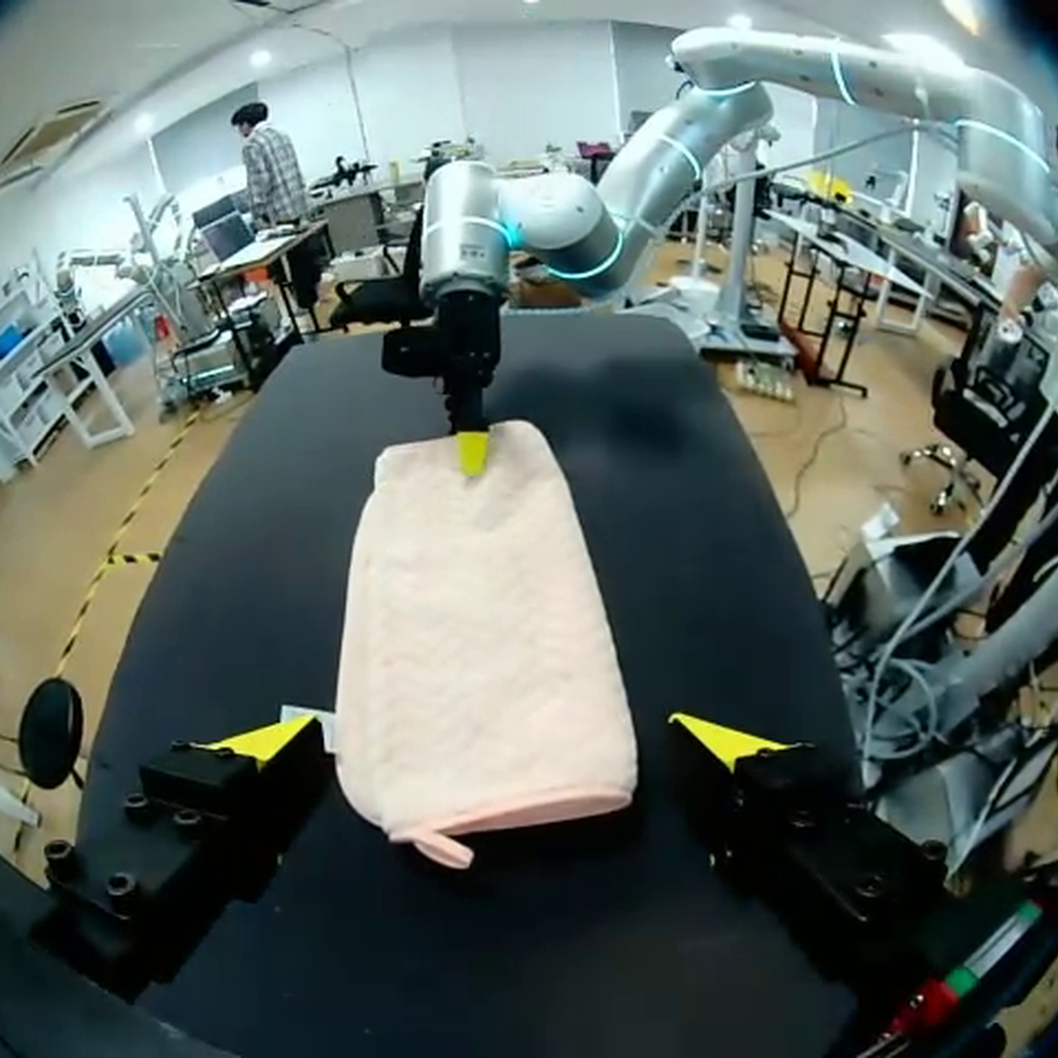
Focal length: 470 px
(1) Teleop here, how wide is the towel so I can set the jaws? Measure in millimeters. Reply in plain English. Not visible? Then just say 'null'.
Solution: It measures about 205 mm.
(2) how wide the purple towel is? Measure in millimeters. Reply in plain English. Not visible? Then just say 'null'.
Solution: null
